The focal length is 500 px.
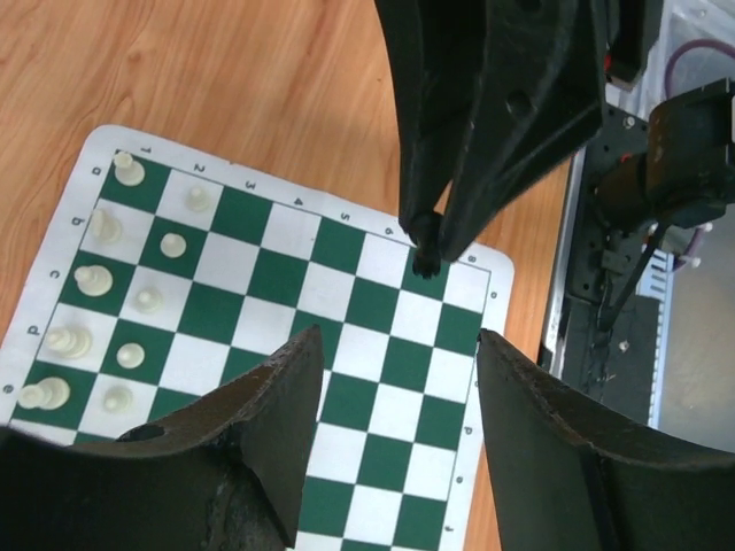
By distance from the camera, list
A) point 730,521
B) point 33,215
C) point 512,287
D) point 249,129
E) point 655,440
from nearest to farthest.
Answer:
point 730,521 < point 655,440 < point 33,215 < point 249,129 < point 512,287

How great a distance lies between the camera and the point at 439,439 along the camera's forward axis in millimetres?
378

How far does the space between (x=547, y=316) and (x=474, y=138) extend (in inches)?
12.09

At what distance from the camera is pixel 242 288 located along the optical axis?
36.2 cm

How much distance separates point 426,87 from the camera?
16.0cm

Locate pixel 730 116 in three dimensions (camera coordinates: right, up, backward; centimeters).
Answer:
(24.4, 10.7, -31.4)

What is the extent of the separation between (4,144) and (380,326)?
0.924 ft

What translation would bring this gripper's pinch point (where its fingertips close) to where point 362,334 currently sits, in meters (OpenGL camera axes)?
(-0.013, -0.026, -0.229)

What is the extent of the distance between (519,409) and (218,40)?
0.390 meters

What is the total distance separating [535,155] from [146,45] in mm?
324

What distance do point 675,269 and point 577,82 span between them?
1.304 feet

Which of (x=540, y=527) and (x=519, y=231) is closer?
(x=540, y=527)

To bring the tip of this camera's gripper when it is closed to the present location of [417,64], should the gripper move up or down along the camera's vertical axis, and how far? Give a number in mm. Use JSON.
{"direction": "up", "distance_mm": 84}

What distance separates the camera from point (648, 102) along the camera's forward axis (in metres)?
0.496

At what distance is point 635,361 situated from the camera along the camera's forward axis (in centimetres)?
43.2

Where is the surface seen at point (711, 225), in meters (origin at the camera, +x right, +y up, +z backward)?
(0.358, 0.052, -0.487)

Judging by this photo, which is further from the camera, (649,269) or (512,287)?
(649,269)

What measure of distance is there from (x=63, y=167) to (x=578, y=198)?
0.413 metres

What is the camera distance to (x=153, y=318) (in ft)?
1.131

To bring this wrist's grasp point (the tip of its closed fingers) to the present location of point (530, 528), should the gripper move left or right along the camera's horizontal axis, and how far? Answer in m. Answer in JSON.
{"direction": "right", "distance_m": 0.019}

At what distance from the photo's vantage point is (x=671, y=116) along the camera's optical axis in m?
0.349

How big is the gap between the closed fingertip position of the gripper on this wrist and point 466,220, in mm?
55

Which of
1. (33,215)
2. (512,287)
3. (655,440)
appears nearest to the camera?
(655,440)

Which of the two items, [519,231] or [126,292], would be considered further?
[519,231]

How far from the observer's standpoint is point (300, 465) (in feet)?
0.372

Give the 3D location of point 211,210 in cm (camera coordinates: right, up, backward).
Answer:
(-11.1, 4.7, -36.6)

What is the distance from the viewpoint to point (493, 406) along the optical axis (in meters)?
0.118
